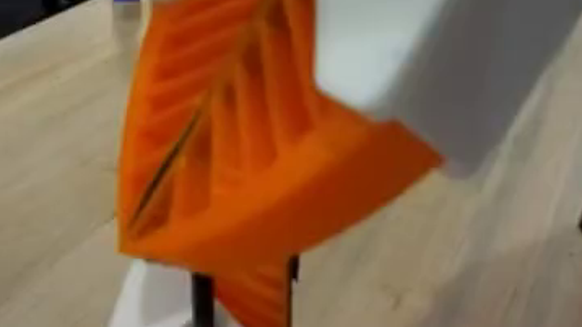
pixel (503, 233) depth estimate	43 cm
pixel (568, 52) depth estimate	67 cm
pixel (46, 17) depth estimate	281 cm
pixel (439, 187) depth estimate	47 cm
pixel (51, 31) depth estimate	70 cm
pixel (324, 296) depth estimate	38 cm
